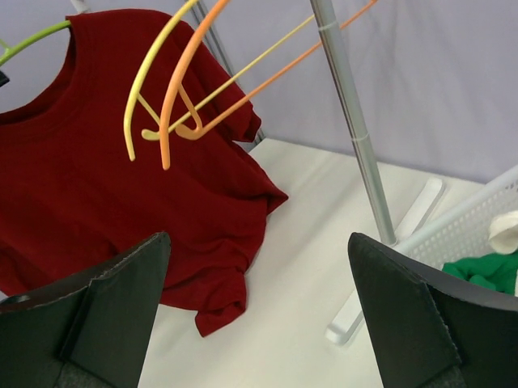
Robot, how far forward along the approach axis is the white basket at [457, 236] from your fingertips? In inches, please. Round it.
7
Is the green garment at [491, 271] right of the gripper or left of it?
right
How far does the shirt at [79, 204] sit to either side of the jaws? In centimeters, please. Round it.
left 27
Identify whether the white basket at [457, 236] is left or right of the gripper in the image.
right
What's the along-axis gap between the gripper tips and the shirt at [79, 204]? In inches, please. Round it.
9
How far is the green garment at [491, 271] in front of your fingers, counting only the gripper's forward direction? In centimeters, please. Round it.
11
